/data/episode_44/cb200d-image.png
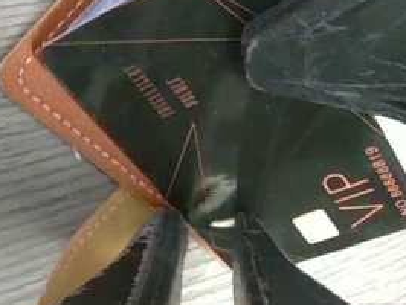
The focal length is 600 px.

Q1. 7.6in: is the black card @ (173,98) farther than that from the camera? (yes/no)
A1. no

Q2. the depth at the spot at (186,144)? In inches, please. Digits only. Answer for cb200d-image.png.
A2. 5.4

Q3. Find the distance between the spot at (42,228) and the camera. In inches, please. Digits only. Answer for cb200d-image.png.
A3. 5.5

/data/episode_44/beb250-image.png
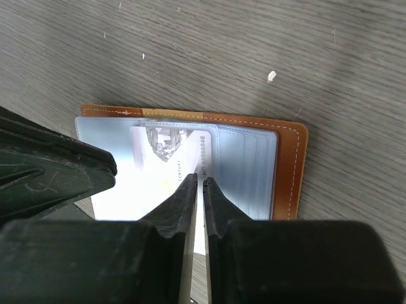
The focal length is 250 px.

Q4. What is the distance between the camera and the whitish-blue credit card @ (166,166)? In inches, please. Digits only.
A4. 6.2

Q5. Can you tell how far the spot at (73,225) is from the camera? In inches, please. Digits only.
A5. 1.3

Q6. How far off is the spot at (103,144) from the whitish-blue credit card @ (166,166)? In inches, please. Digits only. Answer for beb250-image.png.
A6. 1.9

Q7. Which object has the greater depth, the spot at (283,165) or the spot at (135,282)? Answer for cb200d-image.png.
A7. spot at (283,165)

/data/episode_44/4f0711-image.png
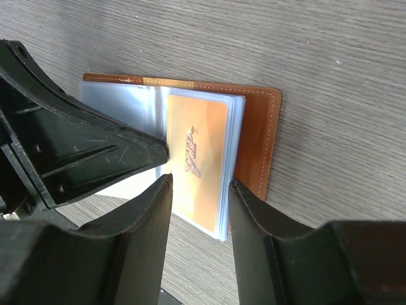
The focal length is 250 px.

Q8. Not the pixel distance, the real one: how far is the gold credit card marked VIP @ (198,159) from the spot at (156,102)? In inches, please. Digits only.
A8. 2.1

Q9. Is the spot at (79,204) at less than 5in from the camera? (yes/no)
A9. no

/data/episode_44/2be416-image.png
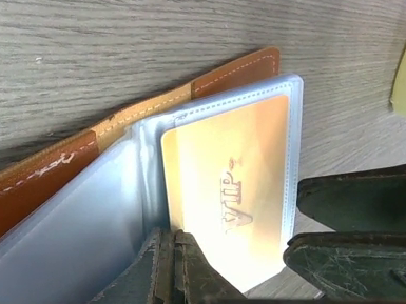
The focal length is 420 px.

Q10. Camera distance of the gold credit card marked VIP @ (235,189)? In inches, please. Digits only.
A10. 6.1

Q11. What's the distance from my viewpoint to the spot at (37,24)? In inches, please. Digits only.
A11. 3.8

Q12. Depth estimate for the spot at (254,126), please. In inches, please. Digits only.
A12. 5.9

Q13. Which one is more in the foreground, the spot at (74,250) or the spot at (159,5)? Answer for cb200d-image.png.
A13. spot at (159,5)

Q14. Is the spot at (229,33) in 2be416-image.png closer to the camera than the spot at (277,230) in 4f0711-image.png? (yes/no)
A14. no

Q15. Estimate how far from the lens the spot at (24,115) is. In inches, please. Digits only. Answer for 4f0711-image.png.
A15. 5.4

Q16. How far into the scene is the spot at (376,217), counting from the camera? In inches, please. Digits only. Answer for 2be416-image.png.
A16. 7.0

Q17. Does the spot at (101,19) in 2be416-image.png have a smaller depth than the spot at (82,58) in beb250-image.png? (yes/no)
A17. yes

